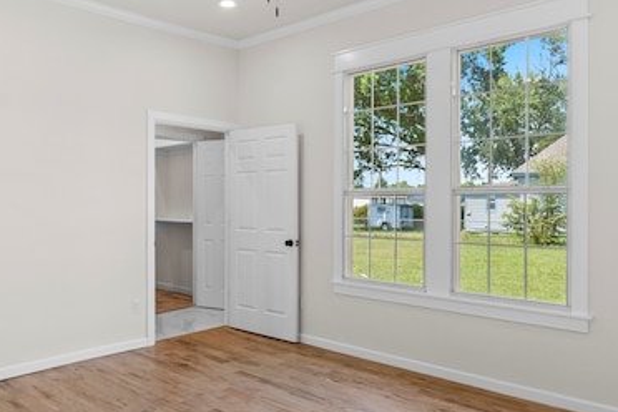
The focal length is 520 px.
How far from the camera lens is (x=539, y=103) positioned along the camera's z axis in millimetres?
3508

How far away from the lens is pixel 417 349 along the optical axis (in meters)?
4.06

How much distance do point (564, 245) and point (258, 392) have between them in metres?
2.28

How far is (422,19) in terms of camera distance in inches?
159

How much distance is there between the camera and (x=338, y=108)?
4589 mm

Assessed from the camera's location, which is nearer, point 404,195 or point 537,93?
point 537,93

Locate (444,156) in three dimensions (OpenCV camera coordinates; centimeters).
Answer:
(101, -37, 389)

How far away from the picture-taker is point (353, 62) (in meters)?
4.47

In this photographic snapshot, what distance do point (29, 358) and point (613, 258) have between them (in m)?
4.19

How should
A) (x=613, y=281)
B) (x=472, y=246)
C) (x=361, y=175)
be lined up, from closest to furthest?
(x=613, y=281) → (x=472, y=246) → (x=361, y=175)

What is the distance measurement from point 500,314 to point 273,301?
219 cm

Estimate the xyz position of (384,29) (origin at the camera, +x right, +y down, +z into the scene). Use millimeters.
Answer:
(626, -1472, 4273)

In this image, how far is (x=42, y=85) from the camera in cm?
405

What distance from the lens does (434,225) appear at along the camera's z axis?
13.0 feet

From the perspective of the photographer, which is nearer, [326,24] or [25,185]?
[25,185]

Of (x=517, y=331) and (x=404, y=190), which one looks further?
(x=404, y=190)

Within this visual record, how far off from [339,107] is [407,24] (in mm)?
901

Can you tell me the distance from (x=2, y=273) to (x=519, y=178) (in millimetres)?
3819

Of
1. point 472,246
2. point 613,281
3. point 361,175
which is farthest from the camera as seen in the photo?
point 361,175

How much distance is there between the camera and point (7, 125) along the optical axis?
385cm

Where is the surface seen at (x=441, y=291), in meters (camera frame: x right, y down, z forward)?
(0.99, 0.64, 3.92)

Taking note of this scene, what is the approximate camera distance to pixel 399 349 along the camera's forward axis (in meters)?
4.17

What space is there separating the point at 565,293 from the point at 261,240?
9.07ft
